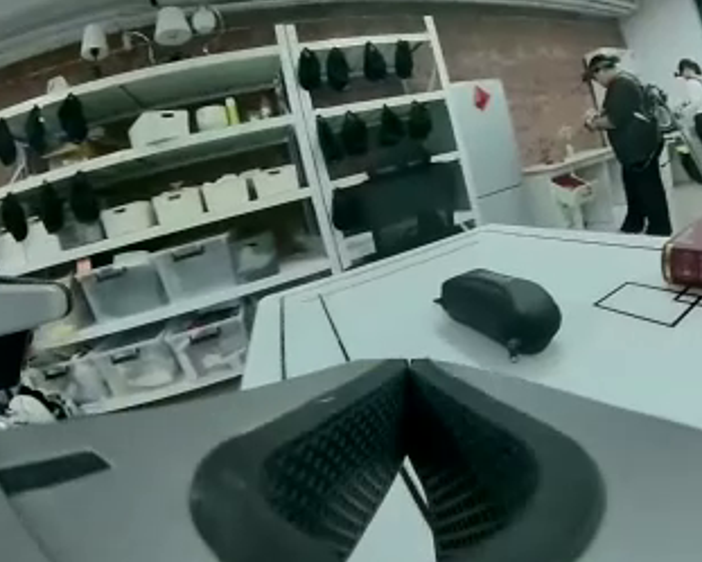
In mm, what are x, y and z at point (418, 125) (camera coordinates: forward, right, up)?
(1876, 394, 933)

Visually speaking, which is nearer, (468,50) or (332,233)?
(332,233)

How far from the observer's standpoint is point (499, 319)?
291 mm

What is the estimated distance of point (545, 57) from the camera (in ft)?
9.198

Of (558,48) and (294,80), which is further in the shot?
(558,48)

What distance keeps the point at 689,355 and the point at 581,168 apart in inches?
124.51

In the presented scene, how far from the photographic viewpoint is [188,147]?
1.782 m

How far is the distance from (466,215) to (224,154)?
1753 millimetres

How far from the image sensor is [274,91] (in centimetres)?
226.2

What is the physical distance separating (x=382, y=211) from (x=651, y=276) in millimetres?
1465

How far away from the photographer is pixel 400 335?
415 millimetres

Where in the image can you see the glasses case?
(502,310)

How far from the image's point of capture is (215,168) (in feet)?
7.597

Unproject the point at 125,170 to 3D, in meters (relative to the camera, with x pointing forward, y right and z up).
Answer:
(1.886, -1.404, 0.596)

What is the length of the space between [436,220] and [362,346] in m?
1.369

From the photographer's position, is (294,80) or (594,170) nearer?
(294,80)

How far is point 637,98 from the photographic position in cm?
159.7

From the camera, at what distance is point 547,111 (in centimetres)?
291.2
